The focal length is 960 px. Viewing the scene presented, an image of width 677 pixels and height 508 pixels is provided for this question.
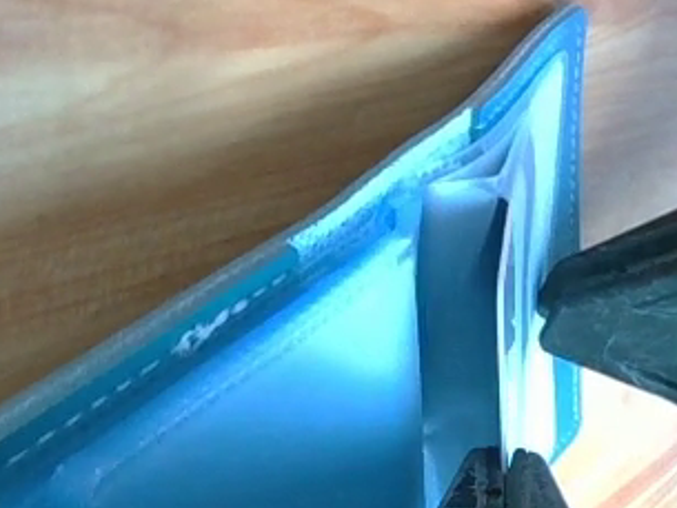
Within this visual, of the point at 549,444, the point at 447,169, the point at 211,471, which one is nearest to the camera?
the point at 211,471

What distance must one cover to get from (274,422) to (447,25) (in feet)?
0.237

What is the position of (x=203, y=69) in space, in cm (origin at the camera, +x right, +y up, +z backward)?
(-1.6, 2.2, -12.6)

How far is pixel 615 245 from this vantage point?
18.6 centimetres

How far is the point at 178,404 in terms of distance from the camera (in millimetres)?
116

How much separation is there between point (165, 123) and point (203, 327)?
25 millimetres

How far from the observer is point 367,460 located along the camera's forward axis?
144mm

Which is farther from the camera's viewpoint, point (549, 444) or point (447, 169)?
point (549, 444)

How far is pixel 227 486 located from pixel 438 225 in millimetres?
51

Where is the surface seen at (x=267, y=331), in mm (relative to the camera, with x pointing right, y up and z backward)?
(-9, -10, -126)

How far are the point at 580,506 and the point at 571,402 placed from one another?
41 millimetres

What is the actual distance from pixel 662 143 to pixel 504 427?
0.109 m

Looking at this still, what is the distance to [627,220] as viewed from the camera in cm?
22.8

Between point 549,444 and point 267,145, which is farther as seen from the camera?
point 549,444

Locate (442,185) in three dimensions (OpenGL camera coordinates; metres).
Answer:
(0.016, 0.010, -0.148)

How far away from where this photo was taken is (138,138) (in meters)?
0.121

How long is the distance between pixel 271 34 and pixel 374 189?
2.5 centimetres

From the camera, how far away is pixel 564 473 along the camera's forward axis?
0.234m

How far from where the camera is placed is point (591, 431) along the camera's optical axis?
239mm

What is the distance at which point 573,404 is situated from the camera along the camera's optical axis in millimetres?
223

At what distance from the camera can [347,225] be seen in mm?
138

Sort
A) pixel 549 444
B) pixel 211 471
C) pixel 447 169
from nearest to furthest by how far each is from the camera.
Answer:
1. pixel 211 471
2. pixel 447 169
3. pixel 549 444
